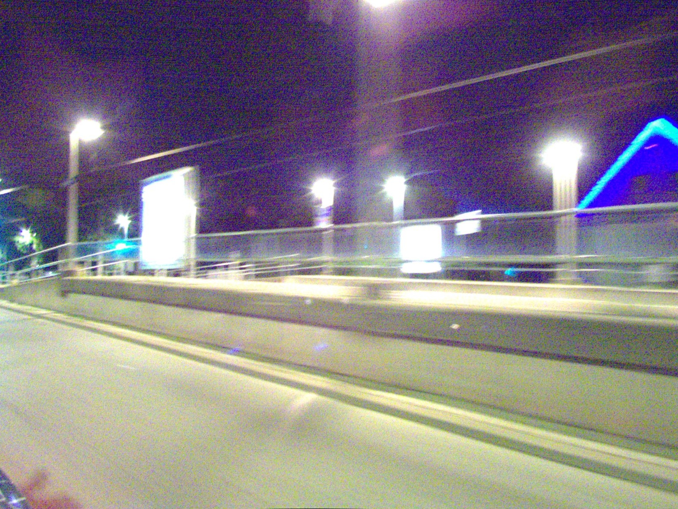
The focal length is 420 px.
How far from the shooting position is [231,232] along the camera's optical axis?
689 cm

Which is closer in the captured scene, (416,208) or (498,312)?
(498,312)

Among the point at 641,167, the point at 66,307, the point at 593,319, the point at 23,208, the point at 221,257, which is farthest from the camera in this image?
the point at 23,208

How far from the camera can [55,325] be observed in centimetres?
919

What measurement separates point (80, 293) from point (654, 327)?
1149cm

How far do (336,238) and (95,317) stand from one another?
141 ft

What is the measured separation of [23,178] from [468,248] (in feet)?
244

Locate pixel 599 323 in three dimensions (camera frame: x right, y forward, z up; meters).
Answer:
(2.09, 3.51, -0.54)

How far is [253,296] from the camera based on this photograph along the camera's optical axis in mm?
6197

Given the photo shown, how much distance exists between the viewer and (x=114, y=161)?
4678 centimetres

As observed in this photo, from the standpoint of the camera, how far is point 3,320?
9901 mm

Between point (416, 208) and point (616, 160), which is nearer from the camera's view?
point (616, 160)

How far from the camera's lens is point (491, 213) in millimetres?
4311

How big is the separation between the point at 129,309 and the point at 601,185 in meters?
33.6

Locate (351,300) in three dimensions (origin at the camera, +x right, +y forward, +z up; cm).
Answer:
(15, 504, -54)

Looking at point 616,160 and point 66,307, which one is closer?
point 66,307

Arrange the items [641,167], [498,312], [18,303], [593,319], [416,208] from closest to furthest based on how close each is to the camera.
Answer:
[593,319] < [498,312] < [18,303] < [641,167] < [416,208]

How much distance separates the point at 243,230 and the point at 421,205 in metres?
35.7

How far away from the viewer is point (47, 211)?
55341mm

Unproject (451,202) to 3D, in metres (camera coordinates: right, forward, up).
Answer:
(11.59, 44.57, 5.20)

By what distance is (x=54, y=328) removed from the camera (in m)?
8.83

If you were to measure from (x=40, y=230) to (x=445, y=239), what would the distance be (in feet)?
214

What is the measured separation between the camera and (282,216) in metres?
51.5
